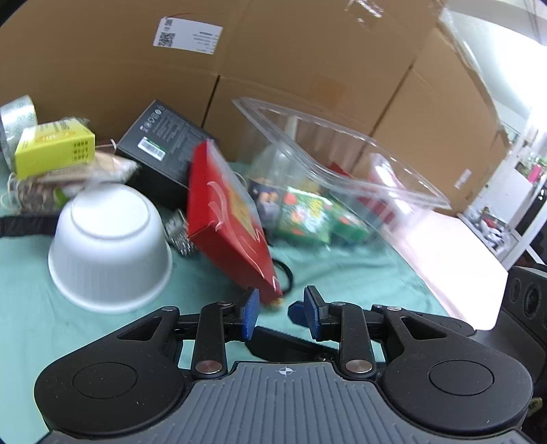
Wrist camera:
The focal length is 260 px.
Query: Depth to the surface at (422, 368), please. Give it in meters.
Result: 0.055
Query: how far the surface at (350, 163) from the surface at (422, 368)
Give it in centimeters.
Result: 48.1
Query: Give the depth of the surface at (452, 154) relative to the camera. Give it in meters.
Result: 0.667
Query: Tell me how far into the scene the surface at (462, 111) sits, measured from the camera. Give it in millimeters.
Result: 542
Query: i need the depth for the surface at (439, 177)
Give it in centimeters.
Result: 72.4
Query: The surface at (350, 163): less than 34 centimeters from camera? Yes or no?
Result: No
